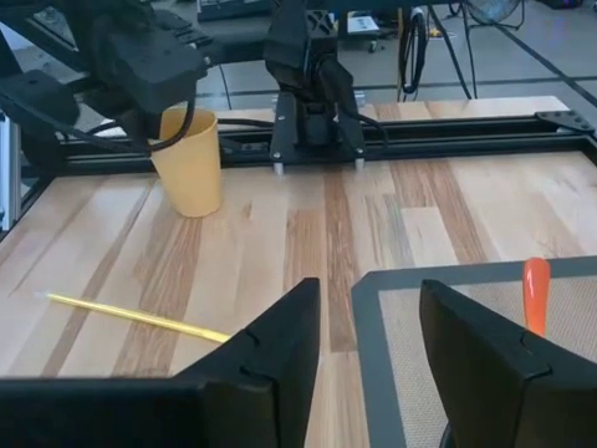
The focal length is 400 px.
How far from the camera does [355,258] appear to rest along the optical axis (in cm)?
40.6

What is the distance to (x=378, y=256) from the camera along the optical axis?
15.93 inches

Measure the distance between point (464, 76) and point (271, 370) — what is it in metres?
3.242

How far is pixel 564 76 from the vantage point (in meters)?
2.774

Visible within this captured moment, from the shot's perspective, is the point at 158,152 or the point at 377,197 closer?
the point at 158,152

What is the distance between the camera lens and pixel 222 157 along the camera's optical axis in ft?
1.794

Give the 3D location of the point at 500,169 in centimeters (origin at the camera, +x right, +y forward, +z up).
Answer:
(26.0, 49.9, 7.0)

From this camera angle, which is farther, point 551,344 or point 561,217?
point 561,217

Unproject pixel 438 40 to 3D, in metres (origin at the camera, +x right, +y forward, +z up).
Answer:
(1.217, 3.418, 1.596)

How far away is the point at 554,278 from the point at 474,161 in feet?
0.685

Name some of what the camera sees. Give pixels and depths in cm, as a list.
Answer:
- orange-tipped utensil (535, 295): 22.7 cm
- yellow cup (189, 158): 42.5 cm
- thin yellow stick (138, 316): 37.4 cm

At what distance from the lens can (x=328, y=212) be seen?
1.530ft

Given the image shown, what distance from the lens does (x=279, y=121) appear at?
0.584 m

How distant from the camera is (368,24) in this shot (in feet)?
11.280

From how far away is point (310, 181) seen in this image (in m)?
0.516

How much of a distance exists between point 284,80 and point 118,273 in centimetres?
28.0

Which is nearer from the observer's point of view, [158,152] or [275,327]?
[275,327]

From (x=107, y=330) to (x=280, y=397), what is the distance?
0.355 m
